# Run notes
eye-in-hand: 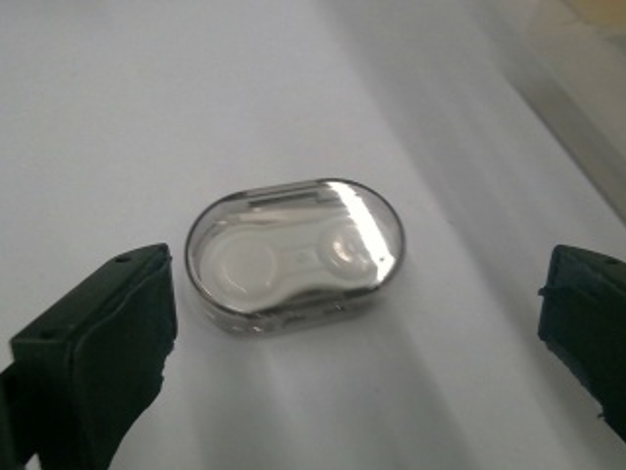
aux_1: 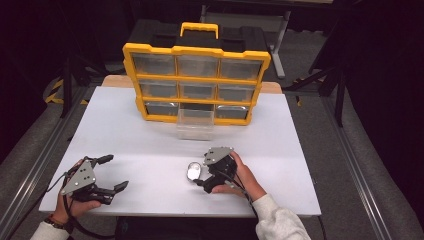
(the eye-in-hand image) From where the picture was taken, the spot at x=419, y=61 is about 18.6 centimetres away.
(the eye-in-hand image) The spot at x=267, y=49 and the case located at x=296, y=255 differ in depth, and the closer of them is the case located at x=296, y=255.
